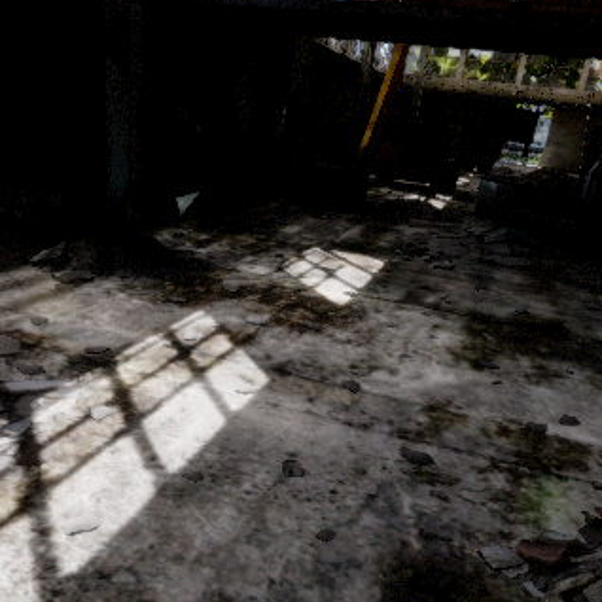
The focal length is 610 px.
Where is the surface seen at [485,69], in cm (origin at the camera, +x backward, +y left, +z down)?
(-6030, -1689, -2065)

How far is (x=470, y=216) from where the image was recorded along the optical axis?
15.4m

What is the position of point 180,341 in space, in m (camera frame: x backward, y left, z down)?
(-5.30, 1.06, 0.39)

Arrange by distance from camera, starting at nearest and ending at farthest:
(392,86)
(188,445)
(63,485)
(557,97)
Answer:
(63,485) → (188,445) → (392,86) → (557,97)

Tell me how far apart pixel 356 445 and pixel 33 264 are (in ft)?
16.0

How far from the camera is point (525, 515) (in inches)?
130

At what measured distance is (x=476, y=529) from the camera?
123 inches

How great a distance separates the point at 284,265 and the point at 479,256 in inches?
155

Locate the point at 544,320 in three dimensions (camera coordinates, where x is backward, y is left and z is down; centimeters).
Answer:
(-721, -284, 29)

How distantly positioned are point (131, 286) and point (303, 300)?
6.27ft

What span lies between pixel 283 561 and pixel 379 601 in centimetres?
48

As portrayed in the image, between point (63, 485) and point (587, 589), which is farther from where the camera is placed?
point (63, 485)

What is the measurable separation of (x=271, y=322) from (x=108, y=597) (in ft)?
12.7

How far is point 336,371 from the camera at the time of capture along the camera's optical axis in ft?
16.5

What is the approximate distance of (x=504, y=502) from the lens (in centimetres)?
341

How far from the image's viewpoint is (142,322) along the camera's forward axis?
5.66 meters

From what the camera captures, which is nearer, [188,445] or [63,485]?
[63,485]

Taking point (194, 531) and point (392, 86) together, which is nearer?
point (194, 531)

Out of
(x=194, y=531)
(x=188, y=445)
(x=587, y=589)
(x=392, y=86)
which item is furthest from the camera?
(x=392, y=86)

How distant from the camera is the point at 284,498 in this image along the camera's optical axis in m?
3.21

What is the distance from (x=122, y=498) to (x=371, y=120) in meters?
26.8

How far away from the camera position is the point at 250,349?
17.4ft

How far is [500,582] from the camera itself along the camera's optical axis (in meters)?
2.74
